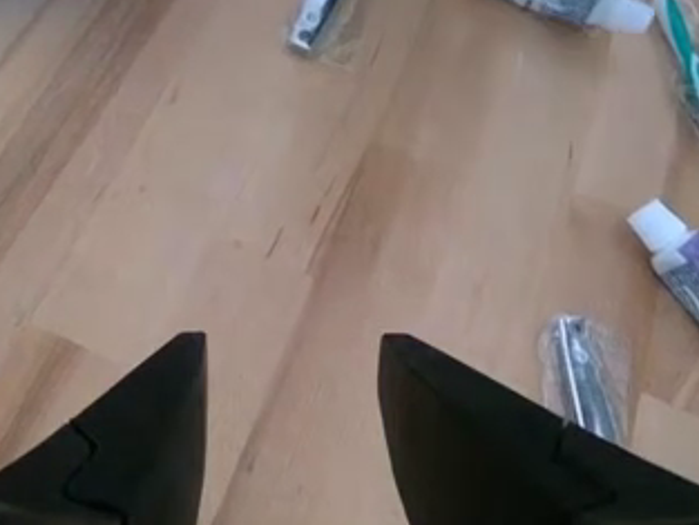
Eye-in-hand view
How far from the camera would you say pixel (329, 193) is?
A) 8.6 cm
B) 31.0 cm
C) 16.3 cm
B)
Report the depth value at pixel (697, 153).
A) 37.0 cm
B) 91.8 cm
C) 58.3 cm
A)
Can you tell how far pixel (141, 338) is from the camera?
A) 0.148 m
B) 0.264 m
B)
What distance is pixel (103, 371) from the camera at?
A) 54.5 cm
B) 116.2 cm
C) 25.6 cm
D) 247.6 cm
C)
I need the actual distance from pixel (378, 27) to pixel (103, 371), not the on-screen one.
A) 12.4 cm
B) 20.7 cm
B)
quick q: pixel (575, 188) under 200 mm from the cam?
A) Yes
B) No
B)
